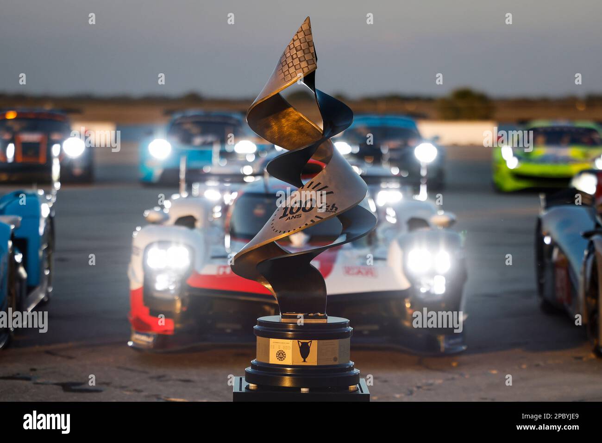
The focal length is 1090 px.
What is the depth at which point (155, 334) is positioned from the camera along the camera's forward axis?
21.7 ft

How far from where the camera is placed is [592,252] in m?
6.71

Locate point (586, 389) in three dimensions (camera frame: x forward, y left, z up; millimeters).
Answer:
(5871, -1543, -908)

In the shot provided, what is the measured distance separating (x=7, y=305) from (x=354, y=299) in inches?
82.8

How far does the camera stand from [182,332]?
6.55m

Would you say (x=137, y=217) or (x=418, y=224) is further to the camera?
(x=137, y=217)

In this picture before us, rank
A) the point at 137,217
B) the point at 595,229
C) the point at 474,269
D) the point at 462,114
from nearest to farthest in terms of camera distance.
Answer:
the point at 595,229 → the point at 474,269 → the point at 137,217 → the point at 462,114

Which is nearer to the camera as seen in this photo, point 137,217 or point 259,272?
point 259,272

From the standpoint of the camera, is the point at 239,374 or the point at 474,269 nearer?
the point at 239,374

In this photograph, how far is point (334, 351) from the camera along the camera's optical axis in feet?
13.6

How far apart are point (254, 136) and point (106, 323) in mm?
11811

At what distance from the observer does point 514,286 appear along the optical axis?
31.5 feet

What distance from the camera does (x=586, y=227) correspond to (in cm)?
748

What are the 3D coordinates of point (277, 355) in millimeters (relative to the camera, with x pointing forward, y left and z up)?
(4148, 89, -511)

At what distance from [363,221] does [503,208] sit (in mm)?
12769

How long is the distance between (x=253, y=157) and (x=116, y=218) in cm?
400

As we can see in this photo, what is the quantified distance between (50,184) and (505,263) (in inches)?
438

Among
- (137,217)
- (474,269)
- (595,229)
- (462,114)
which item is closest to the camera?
(595,229)

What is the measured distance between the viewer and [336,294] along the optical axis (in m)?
6.44

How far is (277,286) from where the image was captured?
172 inches

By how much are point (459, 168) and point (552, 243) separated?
20.4 metres

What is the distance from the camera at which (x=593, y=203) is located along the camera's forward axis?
25.2ft

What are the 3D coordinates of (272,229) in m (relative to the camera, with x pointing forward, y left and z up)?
(4.20, 0.11, -0.03)
